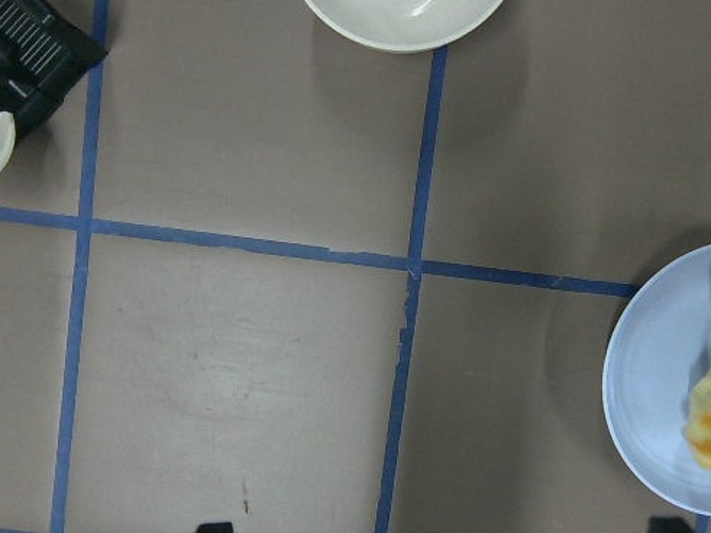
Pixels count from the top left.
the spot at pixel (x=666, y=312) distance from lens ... 48 centimetres.
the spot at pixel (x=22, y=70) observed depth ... 48 centimetres.
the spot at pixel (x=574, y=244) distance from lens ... 48 centimetres.
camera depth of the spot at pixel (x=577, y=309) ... 49 centimetres.
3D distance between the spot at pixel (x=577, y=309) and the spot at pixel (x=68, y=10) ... 42 centimetres.
